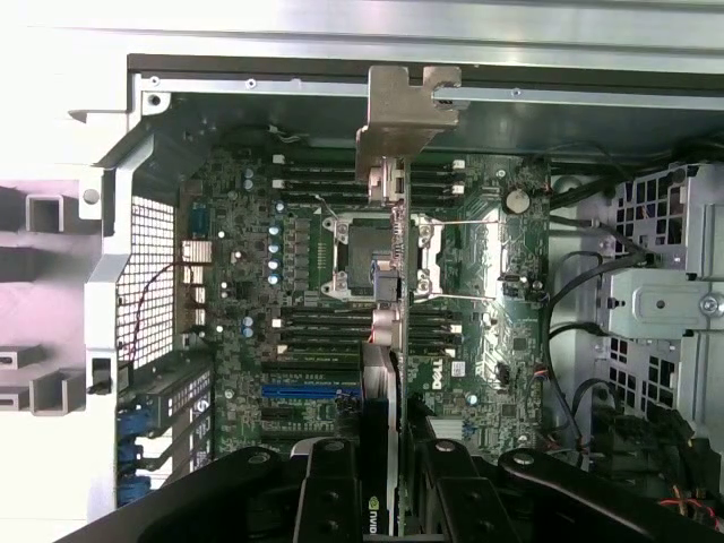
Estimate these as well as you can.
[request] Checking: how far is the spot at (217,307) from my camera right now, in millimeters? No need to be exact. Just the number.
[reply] 378
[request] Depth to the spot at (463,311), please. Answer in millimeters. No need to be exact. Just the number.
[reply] 381
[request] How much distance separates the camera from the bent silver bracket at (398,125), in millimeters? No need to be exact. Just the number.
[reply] 114
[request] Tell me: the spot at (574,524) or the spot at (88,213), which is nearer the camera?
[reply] spot at (574,524)
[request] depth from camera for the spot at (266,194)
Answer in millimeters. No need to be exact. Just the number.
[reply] 376
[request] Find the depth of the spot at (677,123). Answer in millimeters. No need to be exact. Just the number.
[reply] 264
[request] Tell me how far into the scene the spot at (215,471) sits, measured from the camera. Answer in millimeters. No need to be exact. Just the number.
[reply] 94
